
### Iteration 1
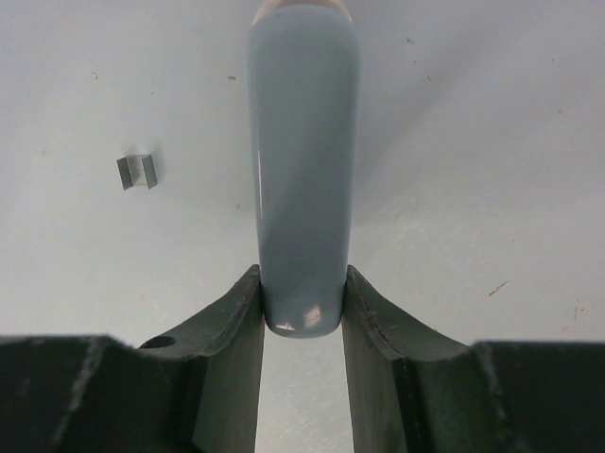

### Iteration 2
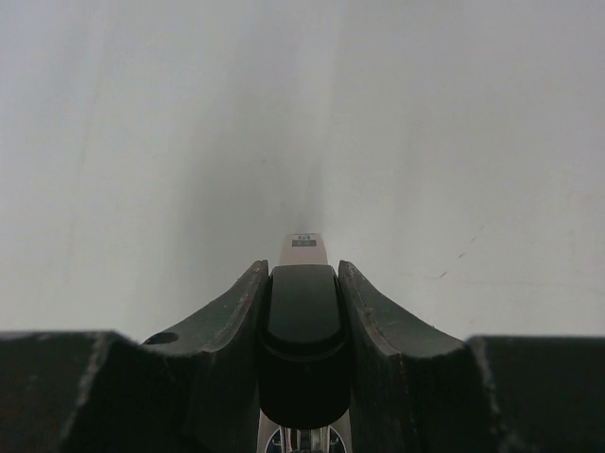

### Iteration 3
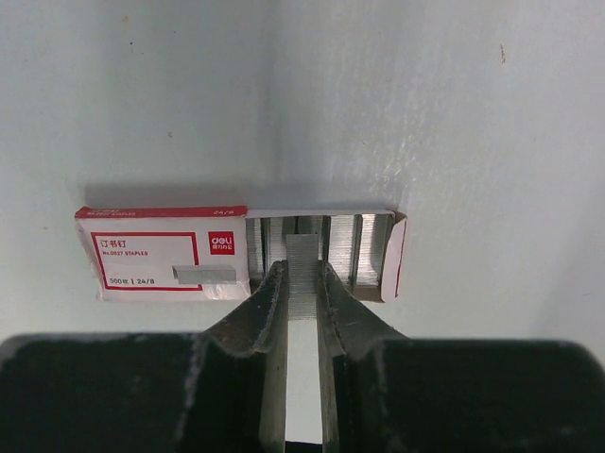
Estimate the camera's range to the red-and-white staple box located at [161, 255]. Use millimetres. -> roughly 148 mm
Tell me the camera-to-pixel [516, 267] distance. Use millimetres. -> roughly 163 mm
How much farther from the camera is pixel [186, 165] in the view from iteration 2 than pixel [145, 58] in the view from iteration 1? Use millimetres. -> 142 mm
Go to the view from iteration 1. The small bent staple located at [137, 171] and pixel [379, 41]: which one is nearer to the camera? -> pixel [379, 41]
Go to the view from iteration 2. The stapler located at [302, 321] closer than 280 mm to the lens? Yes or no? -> yes
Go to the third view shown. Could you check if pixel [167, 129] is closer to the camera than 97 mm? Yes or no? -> no
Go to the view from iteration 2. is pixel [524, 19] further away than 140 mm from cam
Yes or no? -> yes
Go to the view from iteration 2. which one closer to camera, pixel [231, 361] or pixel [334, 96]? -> pixel [231, 361]
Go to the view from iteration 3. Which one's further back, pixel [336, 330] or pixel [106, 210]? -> pixel [106, 210]
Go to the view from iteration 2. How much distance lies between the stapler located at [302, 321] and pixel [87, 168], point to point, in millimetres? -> roughly 271 mm
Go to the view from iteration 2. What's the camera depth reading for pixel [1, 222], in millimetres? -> roughly 300 mm
